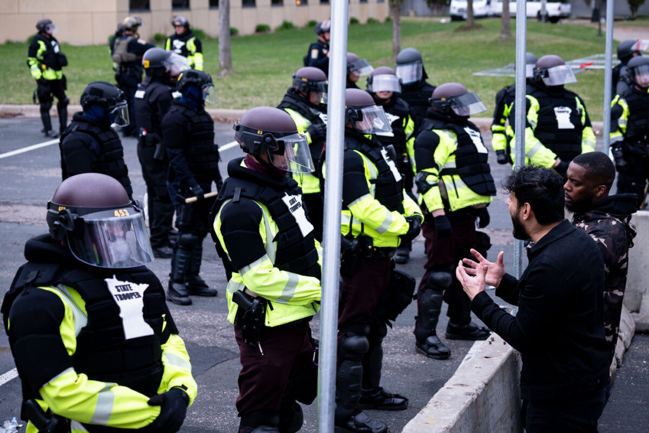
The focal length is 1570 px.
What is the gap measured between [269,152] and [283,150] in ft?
0.28

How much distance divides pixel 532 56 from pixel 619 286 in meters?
11.4

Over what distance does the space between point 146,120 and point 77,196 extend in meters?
11.7

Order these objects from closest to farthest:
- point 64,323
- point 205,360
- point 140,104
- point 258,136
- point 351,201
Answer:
point 64,323, point 258,136, point 351,201, point 205,360, point 140,104

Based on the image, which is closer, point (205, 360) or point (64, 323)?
point (64, 323)

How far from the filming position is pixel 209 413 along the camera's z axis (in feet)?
33.7

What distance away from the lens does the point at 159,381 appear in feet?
20.3

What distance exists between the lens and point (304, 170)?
27.2ft

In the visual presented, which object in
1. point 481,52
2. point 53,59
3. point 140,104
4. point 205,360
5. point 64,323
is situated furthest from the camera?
point 481,52

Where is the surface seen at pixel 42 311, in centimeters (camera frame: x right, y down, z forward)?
(-97, 33, 542)

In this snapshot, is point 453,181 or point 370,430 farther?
point 453,181

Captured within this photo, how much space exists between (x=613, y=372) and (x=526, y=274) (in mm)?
4774

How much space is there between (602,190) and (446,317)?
5.76 meters

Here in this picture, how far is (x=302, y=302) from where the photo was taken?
7.97 meters

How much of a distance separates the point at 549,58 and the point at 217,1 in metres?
63.6

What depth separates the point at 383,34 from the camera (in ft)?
259

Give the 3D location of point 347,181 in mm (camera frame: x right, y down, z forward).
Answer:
(146, -225, 9988)

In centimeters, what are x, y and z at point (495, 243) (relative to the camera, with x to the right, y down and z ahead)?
(199, 31, 1832)

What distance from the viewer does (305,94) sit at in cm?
1406

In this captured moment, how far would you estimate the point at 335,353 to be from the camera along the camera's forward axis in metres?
5.78

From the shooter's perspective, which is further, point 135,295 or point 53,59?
point 53,59

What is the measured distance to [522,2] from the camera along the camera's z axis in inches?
415

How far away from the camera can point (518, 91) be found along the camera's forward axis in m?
10.2
